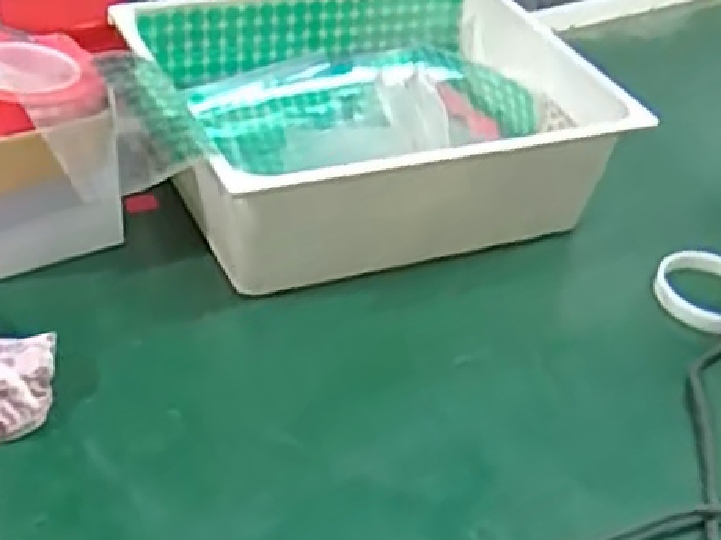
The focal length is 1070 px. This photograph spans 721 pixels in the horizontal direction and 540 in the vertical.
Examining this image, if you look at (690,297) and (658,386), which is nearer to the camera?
(658,386)

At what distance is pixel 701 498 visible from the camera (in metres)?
0.681

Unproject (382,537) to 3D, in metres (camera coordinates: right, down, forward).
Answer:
(0.013, 0.157, 0.630)

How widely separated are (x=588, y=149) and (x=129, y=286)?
36.7 centimetres

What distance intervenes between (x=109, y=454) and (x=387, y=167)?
270 mm

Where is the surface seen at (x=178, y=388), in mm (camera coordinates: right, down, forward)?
(-119, 77, 697)

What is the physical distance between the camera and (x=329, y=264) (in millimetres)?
797

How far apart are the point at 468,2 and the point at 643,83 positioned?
34.7 centimetres

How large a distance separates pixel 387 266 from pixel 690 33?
0.660m

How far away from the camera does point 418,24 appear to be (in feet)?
3.328

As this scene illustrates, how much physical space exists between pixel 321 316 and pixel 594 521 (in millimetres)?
245

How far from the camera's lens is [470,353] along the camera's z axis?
2.517ft

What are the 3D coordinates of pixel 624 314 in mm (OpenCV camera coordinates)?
(204, 35, 833)

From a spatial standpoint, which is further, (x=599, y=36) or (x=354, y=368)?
(x=599, y=36)

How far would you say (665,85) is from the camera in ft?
4.169

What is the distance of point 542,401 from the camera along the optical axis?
74.1 centimetres

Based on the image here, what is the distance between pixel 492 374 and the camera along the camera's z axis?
0.754 meters

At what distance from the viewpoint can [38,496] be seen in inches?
24.63

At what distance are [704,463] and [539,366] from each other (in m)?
0.128

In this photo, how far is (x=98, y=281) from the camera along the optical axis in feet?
2.584

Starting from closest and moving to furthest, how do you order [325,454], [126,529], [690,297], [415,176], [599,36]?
[126,529] → [325,454] → [415,176] → [690,297] → [599,36]

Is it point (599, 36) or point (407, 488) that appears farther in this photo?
point (599, 36)

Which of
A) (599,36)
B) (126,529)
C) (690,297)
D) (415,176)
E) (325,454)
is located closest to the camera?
(126,529)
